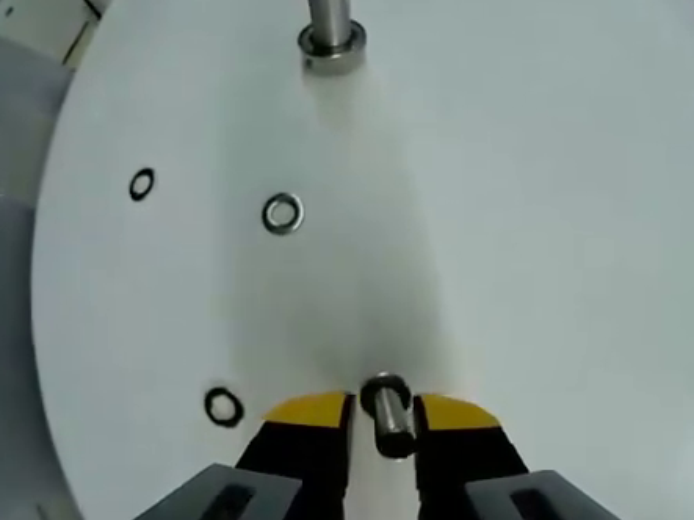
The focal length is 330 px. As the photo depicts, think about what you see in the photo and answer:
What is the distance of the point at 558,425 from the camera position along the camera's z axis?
0.116m

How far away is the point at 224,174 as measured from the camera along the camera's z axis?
0.151m

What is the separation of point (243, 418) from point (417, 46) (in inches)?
8.38

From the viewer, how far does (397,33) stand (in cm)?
16.4

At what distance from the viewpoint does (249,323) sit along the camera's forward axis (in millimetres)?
136

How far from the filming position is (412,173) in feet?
0.474

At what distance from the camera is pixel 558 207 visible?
137 millimetres

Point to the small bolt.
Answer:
(386, 408)

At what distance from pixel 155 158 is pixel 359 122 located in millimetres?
113

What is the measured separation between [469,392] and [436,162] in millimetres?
103

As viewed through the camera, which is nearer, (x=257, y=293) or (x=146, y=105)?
(x=257, y=293)

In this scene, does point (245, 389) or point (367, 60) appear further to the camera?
point (367, 60)

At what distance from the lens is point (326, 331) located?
0.133 m

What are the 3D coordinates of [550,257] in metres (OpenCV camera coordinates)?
(0.093, -0.001, 0.132)

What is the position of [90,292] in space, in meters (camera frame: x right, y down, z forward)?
(-0.143, 0.019, 0.144)

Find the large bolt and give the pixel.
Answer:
(328, 10)

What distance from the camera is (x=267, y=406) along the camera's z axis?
12.8cm

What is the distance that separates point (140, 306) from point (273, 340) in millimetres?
72

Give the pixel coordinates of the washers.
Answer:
(281,210)
